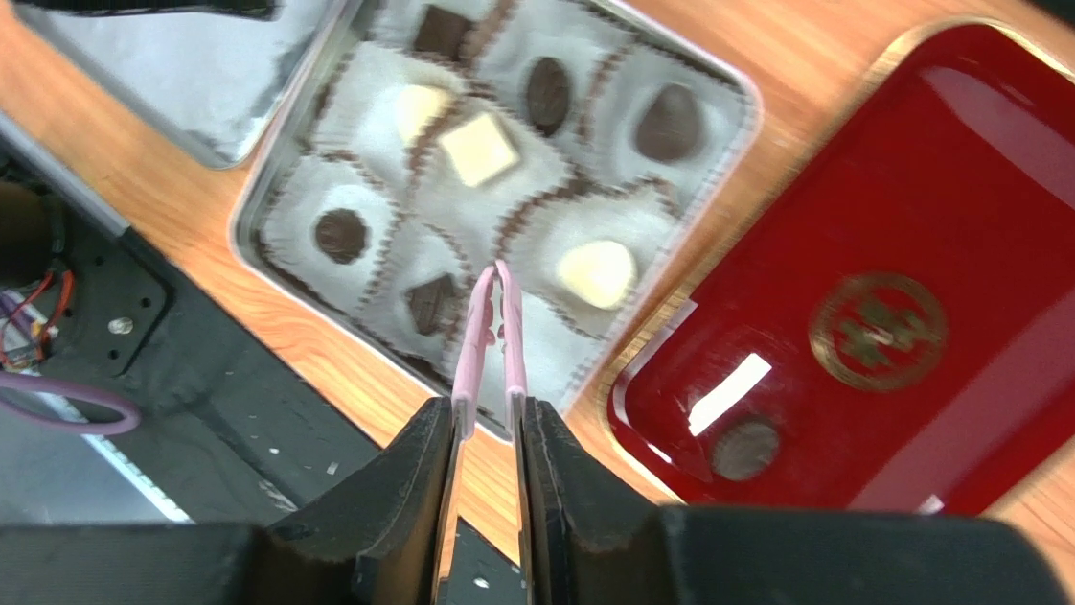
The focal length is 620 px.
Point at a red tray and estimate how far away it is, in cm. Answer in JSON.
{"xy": [972, 186], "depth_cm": 27.3}
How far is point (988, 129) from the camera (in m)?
0.269
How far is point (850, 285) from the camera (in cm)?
28.8
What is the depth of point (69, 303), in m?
0.376
